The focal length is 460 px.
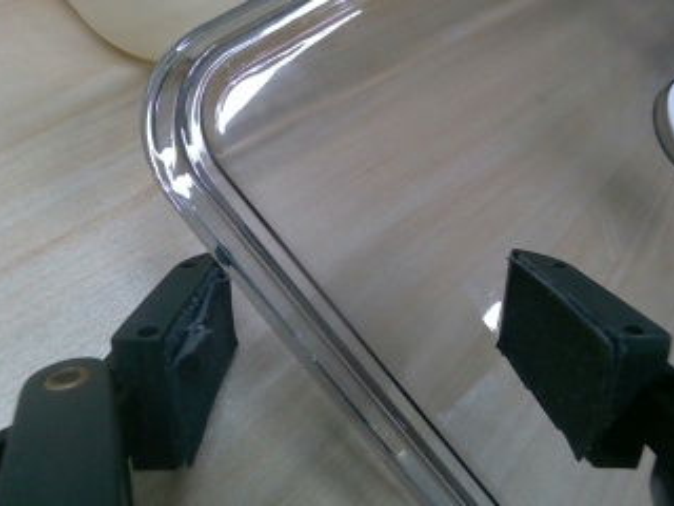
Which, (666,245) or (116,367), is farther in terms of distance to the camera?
(666,245)

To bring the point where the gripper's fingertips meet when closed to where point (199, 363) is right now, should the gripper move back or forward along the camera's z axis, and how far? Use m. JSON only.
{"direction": "back", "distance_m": 0.039}

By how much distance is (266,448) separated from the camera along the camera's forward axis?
3.94 inches

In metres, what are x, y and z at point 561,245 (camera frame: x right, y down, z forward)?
(0.078, -0.003, 0.161)

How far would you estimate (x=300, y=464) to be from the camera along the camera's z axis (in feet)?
0.331

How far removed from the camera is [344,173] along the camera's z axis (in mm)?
141

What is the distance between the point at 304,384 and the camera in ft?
0.357

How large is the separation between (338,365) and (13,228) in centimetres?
8.2

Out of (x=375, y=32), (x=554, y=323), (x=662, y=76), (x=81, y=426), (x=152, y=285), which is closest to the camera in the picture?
(x=81, y=426)

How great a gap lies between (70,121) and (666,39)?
314 millimetres

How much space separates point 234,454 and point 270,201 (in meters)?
0.065

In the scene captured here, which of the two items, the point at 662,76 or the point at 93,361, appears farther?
the point at 662,76

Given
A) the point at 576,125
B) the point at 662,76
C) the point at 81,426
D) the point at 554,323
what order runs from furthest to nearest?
the point at 662,76
the point at 576,125
the point at 554,323
the point at 81,426

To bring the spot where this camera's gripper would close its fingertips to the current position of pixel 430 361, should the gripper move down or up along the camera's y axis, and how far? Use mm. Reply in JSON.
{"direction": "down", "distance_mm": 22}

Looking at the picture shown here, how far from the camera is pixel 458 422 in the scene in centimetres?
11.8

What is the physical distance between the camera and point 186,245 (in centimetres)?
11.3

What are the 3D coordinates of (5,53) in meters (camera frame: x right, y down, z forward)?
(-0.088, -0.053, 0.118)

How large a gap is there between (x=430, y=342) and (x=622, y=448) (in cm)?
5.8

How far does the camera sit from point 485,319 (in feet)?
0.444

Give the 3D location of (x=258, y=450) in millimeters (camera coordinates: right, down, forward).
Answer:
(-17, 43, 99)

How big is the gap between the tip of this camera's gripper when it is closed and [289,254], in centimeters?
2.2

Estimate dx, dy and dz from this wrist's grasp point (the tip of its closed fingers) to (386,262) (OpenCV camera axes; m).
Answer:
(0.008, -0.005, 0.018)

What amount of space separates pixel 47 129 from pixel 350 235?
0.084 meters

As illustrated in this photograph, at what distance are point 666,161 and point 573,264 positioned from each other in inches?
3.75

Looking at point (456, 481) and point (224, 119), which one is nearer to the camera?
point (456, 481)

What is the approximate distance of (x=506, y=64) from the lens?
7.82 inches

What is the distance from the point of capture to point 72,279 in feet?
0.331
